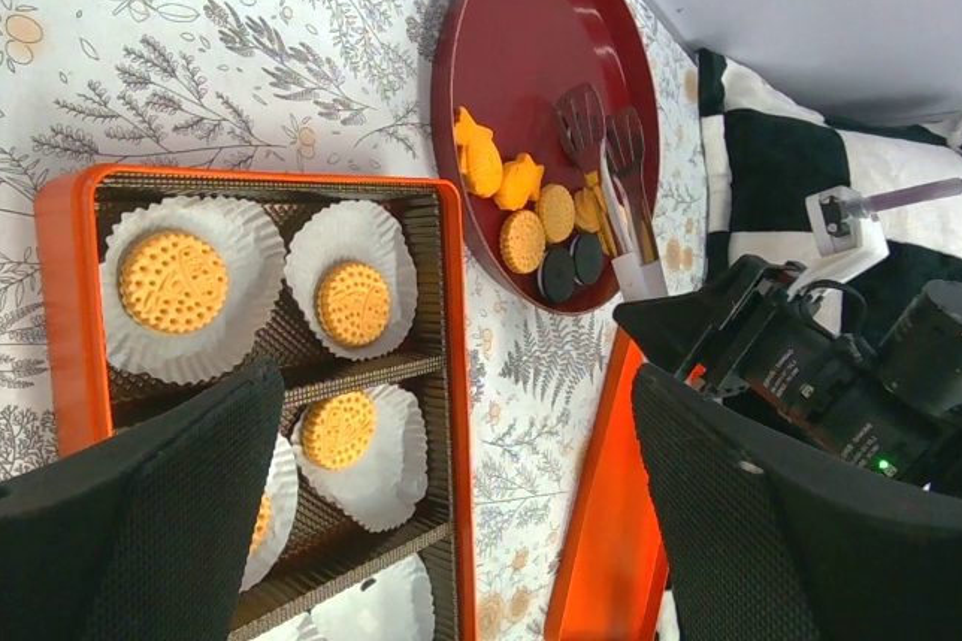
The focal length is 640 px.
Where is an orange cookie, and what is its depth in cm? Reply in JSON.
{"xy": [172, 278], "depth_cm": 29.2}
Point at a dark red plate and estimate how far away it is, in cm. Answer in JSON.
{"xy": [541, 35], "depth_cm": 52.4}
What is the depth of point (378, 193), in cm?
36.2
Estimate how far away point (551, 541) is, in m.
0.56
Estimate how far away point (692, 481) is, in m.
0.11
